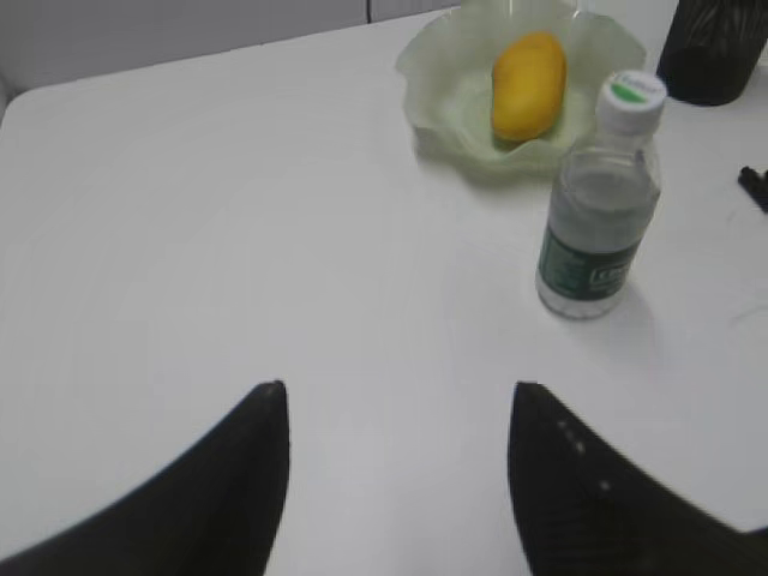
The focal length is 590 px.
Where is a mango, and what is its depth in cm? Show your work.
Location: (529, 72)
Opposite edges: (493, 85), (564, 87)
Size in the image = √((564 - 493)² + (87 - 85)²) = 71 px
True size ≈ 5.9 cm
Distance from the camera = focal length × true size / size in the image = 590 × 5.9 / 71 = 49.0 cm
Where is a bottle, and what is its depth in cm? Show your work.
Location: (604, 198)
Opposite edges: (556, 178), (653, 210)
Size in the image = √((653 - 556)² + (210 - 178)²) = 102 px
True size ≈ 5.6 cm
Distance from the camera = focal length × true size / size in the image = 590 × 5.6 / 102 = 32.4 cm
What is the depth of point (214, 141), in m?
0.562
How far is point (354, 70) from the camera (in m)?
0.611
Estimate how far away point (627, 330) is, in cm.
40.5
